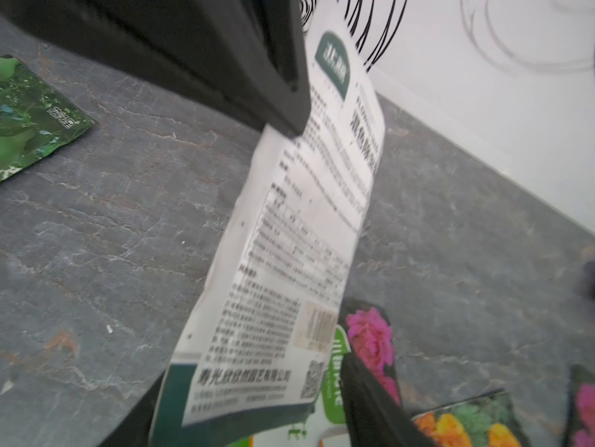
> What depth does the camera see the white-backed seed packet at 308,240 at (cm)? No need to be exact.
The camera sees the white-backed seed packet at 308,240 at a depth of 11 centimeters.
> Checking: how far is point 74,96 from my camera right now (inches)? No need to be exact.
The range from the camera to point 74,96 is 8 inches.
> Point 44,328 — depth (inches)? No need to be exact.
The distance from the camera to point 44,328 is 5 inches.
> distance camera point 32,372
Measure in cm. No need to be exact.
Looking through the camera, point 32,372 is about 12 centimeters away.
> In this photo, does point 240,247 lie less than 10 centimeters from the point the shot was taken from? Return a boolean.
True
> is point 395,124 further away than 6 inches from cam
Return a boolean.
True
